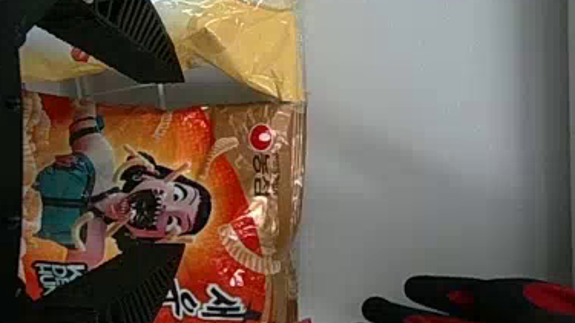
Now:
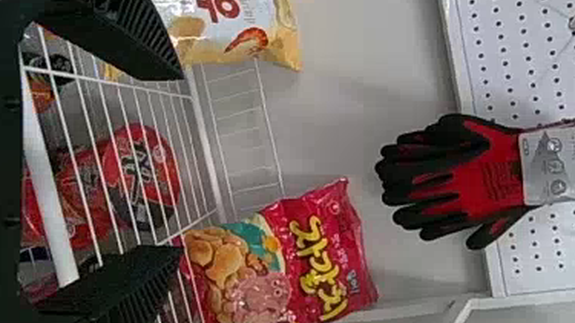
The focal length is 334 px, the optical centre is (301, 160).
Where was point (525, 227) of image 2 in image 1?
out of view
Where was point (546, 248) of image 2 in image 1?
out of view
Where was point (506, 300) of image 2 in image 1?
out of view
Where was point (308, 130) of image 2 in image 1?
hidden
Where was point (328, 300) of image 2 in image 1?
out of view
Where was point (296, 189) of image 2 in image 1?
hidden
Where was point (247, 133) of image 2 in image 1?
hidden
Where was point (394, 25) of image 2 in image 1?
[444, 12]
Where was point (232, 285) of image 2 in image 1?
out of view
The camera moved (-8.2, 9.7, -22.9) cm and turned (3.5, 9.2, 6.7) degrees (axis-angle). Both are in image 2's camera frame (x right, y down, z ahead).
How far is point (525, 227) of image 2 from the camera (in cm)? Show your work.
Match in image 1: out of view, so can't triangulate
Estimated depth ≈ 41.1 cm
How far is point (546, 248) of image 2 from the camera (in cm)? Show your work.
Match in image 1: out of view, so can't triangulate
Estimated depth ≈ 40.9 cm
